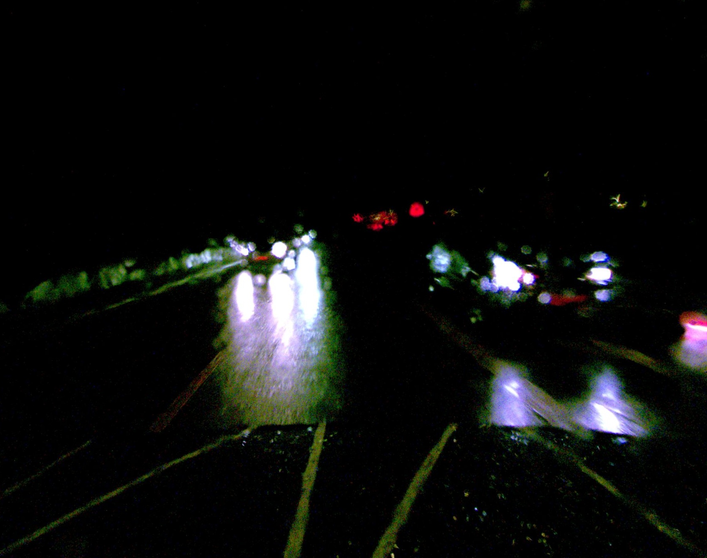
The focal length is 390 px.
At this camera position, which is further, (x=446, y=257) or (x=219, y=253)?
(x=219, y=253)

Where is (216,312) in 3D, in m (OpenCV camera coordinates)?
(-2.89, 0.71, 8.07)

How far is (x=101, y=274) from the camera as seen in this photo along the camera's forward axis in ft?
30.6

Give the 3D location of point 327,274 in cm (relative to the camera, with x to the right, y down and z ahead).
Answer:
(-96, -17, 1392)

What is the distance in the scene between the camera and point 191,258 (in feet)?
50.0

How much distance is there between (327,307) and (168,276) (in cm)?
715

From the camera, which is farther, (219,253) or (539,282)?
(219,253)

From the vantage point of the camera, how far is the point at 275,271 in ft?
49.8

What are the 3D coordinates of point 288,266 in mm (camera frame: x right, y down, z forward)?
(-2720, -517, 15900)

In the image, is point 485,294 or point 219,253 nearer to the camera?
point 485,294

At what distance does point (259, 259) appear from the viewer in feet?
48.8

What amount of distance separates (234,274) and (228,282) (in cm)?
212

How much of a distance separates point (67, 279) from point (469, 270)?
328 inches

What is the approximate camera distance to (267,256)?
15.0 m

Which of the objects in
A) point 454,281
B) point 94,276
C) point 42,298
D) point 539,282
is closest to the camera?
point 539,282

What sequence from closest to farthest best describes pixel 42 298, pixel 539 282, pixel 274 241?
pixel 539 282 < pixel 42 298 < pixel 274 241

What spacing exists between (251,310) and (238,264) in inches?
420

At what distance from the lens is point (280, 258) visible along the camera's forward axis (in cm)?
1517

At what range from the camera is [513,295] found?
17.9 feet

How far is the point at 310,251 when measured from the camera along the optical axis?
26.8 m

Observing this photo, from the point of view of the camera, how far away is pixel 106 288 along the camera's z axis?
948cm

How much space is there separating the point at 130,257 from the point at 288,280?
15.5 ft

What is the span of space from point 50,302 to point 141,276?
366 centimetres
